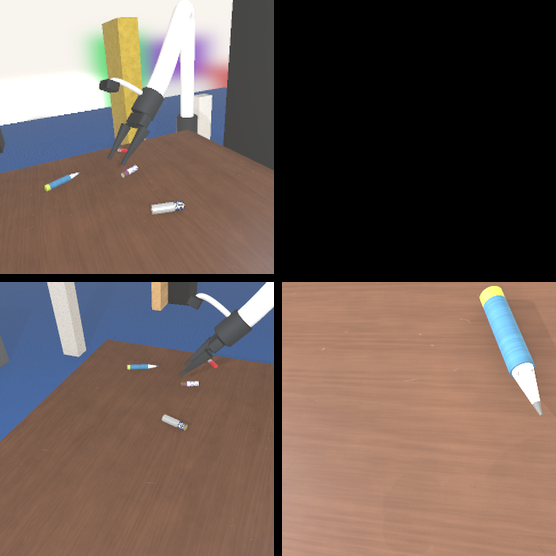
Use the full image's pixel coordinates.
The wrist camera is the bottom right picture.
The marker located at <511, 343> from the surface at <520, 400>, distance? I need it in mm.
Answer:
36 millimetres
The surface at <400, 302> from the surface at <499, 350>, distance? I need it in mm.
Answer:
88 millimetres
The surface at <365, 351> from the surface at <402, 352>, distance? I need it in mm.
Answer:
28 millimetres
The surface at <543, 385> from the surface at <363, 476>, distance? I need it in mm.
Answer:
124 millimetres
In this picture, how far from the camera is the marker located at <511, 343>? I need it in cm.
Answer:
23.5 centimetres
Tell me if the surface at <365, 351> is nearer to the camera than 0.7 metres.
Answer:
yep
